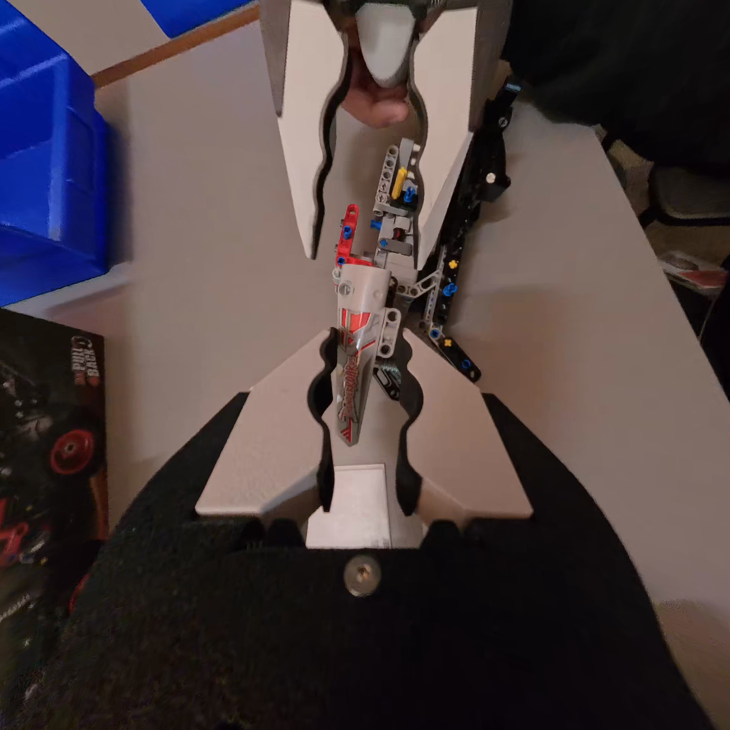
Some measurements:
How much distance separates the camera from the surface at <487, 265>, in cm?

22.5 cm

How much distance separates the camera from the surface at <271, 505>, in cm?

6.4 cm

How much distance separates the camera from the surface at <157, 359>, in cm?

26.1 cm

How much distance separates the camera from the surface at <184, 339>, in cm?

26.0 cm

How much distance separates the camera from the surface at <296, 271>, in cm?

25.3 cm

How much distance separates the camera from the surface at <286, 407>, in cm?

9.0 cm

